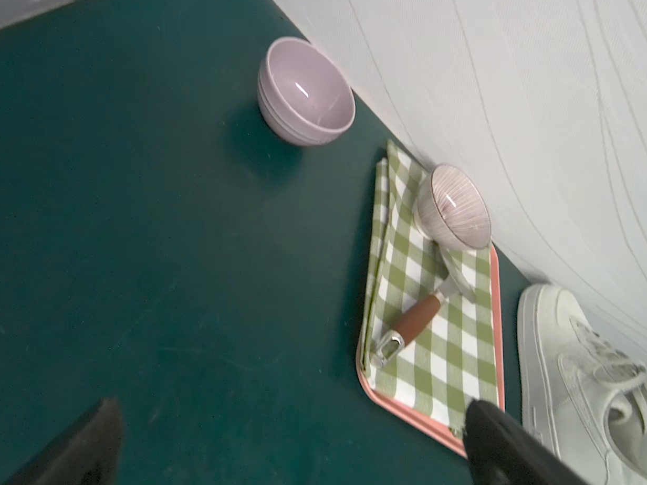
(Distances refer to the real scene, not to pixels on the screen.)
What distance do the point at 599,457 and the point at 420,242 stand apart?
0.927 feet

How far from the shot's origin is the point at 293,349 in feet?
1.04

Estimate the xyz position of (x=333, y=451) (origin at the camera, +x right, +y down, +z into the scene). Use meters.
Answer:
(0.007, 0.165, 0.307)

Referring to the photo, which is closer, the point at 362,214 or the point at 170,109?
the point at 170,109

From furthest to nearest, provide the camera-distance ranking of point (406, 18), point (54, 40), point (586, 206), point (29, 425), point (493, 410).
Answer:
1. point (586, 206)
2. point (406, 18)
3. point (54, 40)
4. point (29, 425)
5. point (493, 410)

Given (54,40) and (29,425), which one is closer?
(29,425)

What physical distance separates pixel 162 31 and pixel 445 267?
426 millimetres

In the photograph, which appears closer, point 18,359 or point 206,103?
point 18,359

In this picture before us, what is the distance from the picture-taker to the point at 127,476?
0.22 m

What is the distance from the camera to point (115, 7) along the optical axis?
1.102 feet

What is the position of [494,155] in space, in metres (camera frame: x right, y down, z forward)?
(0.231, -0.112, 0.494)

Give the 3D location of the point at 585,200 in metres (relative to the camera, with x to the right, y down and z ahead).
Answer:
(0.344, -0.053, 0.493)

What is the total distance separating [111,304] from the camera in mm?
244

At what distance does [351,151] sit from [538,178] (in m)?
0.26

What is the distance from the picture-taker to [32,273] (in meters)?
0.22

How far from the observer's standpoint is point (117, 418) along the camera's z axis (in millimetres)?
93

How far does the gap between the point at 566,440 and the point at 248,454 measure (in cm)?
37.9

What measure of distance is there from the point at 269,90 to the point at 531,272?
0.51m

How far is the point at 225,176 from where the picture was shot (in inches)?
13.38

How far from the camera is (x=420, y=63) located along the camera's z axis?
0.45m

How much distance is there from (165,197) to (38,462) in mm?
254

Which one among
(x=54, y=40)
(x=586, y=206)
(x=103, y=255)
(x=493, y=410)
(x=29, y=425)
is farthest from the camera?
(x=586, y=206)

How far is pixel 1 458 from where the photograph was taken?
0.19 metres
